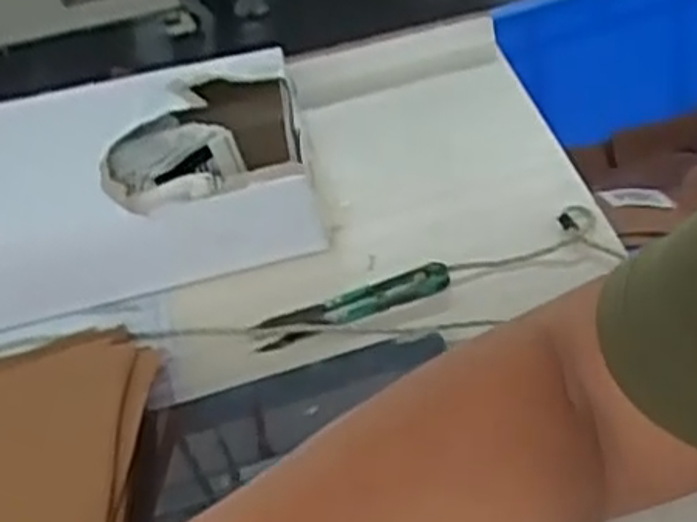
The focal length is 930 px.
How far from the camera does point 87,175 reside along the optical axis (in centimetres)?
56.0

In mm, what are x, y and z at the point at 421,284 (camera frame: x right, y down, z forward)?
(41, 13, 512)

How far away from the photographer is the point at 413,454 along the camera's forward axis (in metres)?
0.330

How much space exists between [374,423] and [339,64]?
1.317 feet

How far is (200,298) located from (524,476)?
0.266 metres

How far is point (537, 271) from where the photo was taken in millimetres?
507

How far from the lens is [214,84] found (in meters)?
0.615

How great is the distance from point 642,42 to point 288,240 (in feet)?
1.769

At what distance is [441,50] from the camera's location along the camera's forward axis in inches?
27.16

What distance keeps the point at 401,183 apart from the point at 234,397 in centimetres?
19.0

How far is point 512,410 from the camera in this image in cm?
33.4

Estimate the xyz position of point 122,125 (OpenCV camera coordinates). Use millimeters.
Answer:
(-123, -75, 586)

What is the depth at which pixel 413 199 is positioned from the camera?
0.587 m

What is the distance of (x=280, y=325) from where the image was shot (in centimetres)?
51.4

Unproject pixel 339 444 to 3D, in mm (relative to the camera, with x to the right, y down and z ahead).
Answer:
(-2, 66, 341)

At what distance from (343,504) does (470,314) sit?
19.5 centimetres

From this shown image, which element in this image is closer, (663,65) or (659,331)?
(659,331)

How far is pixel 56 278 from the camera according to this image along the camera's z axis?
0.551 meters

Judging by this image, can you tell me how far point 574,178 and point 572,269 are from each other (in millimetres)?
80
